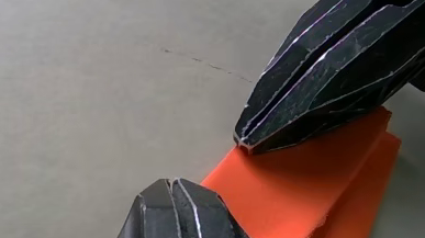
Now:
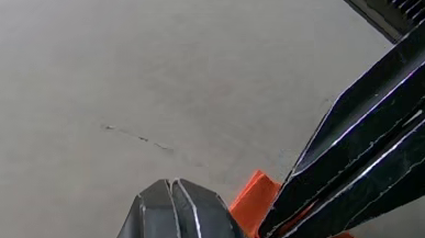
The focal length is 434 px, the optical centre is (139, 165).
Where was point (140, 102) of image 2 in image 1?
[191, 33]
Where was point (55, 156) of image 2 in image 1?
[125, 73]
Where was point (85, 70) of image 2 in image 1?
[142, 9]
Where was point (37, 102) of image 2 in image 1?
[106, 34]
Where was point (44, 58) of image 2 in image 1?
[107, 1]
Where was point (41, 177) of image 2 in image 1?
[116, 88]
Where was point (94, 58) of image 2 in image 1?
[149, 0]
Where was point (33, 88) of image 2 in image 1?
[101, 23]
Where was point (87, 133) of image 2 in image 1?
[149, 56]
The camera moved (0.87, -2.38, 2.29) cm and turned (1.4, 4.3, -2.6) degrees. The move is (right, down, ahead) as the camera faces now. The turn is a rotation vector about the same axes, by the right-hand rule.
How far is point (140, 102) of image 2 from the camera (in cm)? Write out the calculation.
Match in image 1: (191, 33)
Lens distortion: small
Without the rotation = (191, 33) rotated by (-1.4, -4.3, 2.6) degrees = (164, 47)
Parallax in y = 47 - 102 = -55 px
Pixels from centre = 47 - 165 = -118 px
Depth = (focal length * move down - pixels from centre * move ahead) / parallax = (434 * (-2.38) - (-118) * 2.29) / (-55) = (-1032.92 - (-270.22)) / (-55) = -762.7 / (-55) = 13.9 cm
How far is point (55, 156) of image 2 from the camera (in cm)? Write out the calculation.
Match in image 1: (125, 73)
Lens distortion: small
Without the rotation = (125, 73) rotated by (-1.4, -4.3, 2.6) degrees = (96, 82)
Parallax in y = 82 - 156 = -74 px
Pixels from centre = 82 - 165 = -83 px
Depth = (focal length * move down - pixels from centre * move ahead) / parallax = (434 * (-2.38) - (-83) * 2.29) / (-74) = (-1032.92 - (-190.07)) / (-74) = -842.85 / (-74) = 11.4 cm
